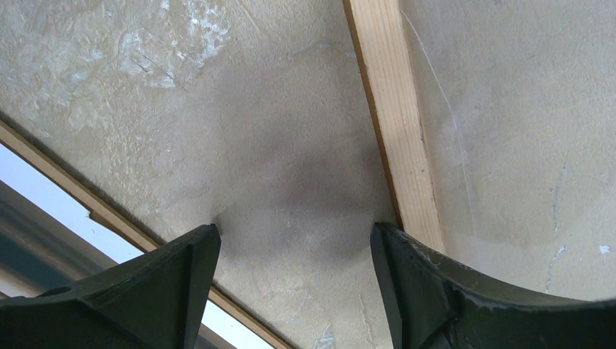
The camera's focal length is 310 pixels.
| the point at (202, 324) depth estimate (mm) | 174 |
| camera-to-point at (126, 177) distance (mm) | 142 |
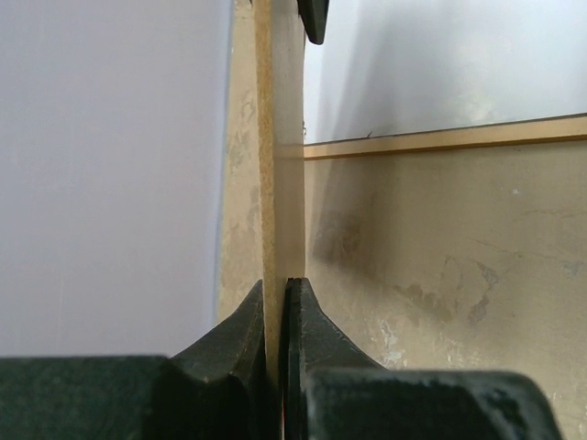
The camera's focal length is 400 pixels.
| the point at (227, 302) depth estimate (mm) | 674 |
| camera-to-point at (145, 343) distance (mm) | 638 |
